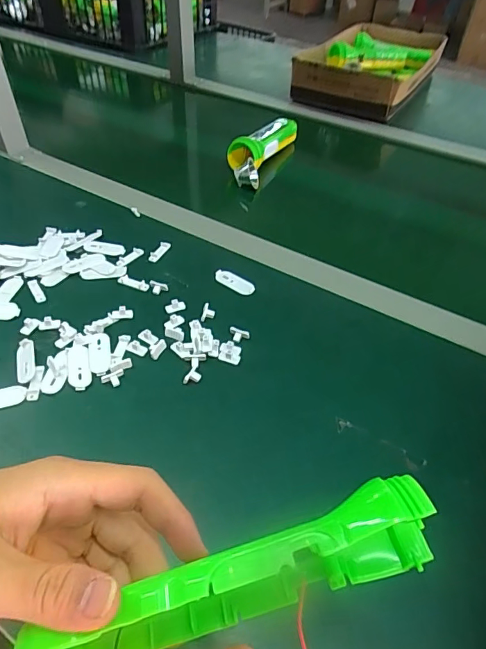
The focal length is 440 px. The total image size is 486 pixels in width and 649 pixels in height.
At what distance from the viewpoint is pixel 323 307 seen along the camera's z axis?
0.472m

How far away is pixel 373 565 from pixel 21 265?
0.471 m

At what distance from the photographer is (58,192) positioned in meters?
0.643

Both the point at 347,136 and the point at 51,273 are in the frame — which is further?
the point at 347,136

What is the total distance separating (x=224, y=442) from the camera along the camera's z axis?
38.5cm

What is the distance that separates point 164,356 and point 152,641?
260mm

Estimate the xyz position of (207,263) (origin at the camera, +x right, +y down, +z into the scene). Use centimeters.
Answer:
(-4.1, -7.3, 52.3)

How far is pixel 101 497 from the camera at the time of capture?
0.624ft

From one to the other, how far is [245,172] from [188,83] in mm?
484

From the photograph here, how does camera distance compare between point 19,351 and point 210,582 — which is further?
point 19,351

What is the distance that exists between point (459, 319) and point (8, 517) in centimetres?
44.3

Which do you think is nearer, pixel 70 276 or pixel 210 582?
pixel 210 582

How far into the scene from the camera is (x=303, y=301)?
47.7cm

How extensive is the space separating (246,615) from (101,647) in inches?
2.47

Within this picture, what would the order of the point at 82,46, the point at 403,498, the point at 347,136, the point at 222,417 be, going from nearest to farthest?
1. the point at 403,498
2. the point at 222,417
3. the point at 347,136
4. the point at 82,46

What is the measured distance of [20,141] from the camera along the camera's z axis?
2.468 ft

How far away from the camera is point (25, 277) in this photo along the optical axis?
0.492 metres

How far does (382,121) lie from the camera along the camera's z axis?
0.892m

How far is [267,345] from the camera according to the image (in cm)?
43.4

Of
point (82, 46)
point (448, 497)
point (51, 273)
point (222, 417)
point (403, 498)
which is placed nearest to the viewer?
point (403, 498)

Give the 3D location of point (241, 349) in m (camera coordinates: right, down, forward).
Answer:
(-0.002, 0.024, 0.427)

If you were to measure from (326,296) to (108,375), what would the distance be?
242 millimetres

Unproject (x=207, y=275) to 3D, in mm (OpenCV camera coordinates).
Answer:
(-41, -56, 508)
